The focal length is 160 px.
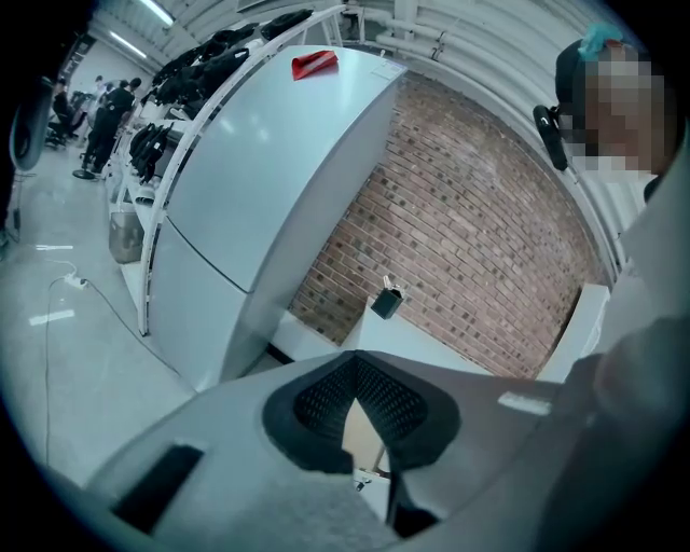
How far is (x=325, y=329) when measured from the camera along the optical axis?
1026mm

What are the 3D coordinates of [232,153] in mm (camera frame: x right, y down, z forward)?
(-349, -350, 353)

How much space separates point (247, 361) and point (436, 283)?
1171mm

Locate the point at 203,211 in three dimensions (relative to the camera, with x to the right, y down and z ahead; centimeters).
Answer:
(-44.8, -18.3, 37.7)

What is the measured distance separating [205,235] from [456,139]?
149.0 centimetres

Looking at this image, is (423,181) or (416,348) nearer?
(416,348)

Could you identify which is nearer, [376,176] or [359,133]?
[359,133]

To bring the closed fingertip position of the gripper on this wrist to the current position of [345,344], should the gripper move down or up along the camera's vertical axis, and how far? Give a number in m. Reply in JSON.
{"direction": "down", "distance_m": 0.312}

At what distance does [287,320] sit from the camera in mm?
1019

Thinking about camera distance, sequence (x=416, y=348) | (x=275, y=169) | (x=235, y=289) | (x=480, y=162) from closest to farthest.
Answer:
(x=275, y=169), (x=235, y=289), (x=416, y=348), (x=480, y=162)

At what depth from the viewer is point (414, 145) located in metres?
0.866

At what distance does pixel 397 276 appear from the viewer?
3.115ft

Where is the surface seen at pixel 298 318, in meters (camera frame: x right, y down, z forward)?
(-0.353, 0.314, 1.041)

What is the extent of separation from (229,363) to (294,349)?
1.895ft

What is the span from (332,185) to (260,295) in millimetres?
431

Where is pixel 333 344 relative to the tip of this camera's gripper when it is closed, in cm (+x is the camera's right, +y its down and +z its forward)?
(-12.1, 43.0, 91.2)

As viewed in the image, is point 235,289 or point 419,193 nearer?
point 235,289

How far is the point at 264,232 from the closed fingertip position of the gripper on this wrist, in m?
0.374

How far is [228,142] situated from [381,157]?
79.8cm

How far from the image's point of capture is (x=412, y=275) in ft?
3.080

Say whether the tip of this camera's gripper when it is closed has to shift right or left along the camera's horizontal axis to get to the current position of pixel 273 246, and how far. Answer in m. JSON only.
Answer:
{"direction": "left", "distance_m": 0.204}

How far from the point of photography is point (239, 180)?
35.9 cm

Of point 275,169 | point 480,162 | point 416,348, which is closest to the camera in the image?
point 275,169

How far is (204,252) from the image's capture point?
38.7 centimetres

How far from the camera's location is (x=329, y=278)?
99.7cm

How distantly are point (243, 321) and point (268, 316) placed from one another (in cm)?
25.7

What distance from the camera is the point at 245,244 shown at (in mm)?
375
